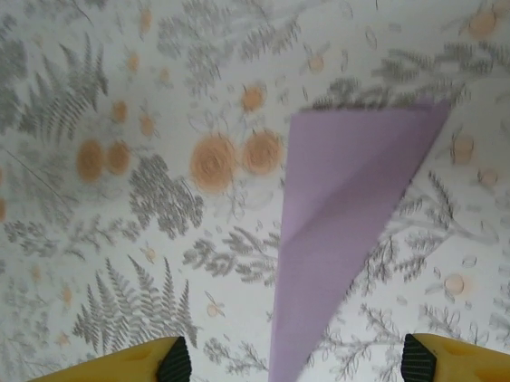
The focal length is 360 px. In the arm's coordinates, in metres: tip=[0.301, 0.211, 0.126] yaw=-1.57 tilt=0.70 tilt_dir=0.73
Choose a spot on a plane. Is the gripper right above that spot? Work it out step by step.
Plane: at (335, 226)
Spot straight below the gripper: (397, 292)
Error right in the picture ≈ -0.034 m
Error up in the picture ≈ 0.037 m
Picture right, in the arm's axes = (cos(yaw), sin(yaw)) = (cos(-1.57), sin(-1.57)) = (0.001, -1.000)
Picture up, in the arm's axes = (-sin(yaw), cos(yaw)) = (1.000, 0.001)
Move = error right × picture right + error up × picture up = -0.034 × (0.001, -1.000) + 0.037 × (1.000, 0.001) = (0.037, 0.034) m
Target = tip + move = (0.301, 0.211) + (0.037, 0.034) = (0.338, 0.245) m
Distance to move = √(0.037² + 0.034²) = 0.050 m
Lined up (within 0.02 m)? 0.050 ≥ 0.02, so no
